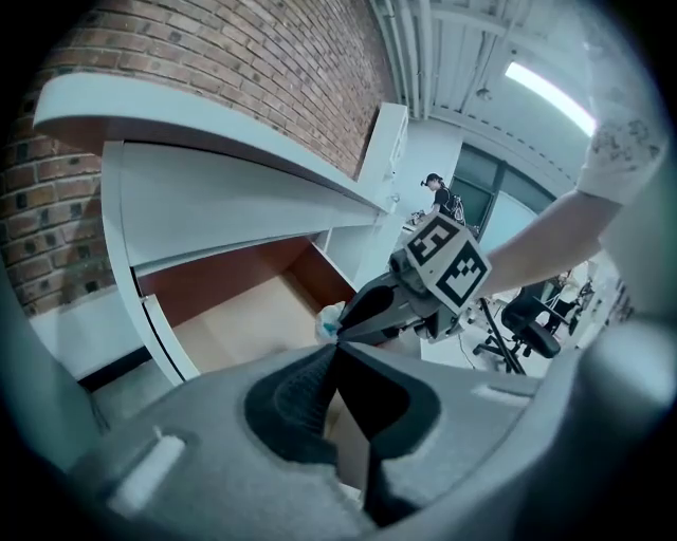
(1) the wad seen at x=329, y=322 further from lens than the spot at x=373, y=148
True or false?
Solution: false
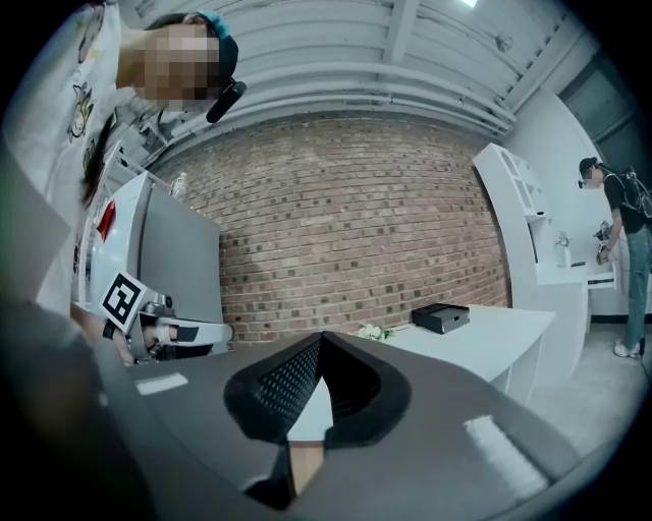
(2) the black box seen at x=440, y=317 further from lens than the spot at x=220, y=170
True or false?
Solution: false
